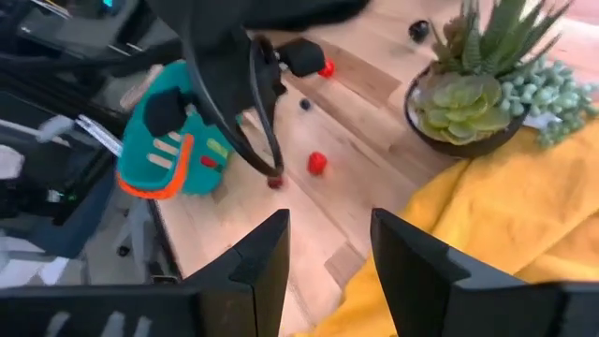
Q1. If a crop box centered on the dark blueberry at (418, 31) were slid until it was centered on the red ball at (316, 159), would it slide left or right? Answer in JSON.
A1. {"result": "left"}

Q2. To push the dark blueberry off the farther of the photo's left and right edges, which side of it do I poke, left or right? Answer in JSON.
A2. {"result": "right"}

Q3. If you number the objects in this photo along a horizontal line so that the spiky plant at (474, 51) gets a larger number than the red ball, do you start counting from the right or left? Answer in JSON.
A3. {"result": "left"}

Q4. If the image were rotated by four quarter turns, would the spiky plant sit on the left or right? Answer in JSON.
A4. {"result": "right"}

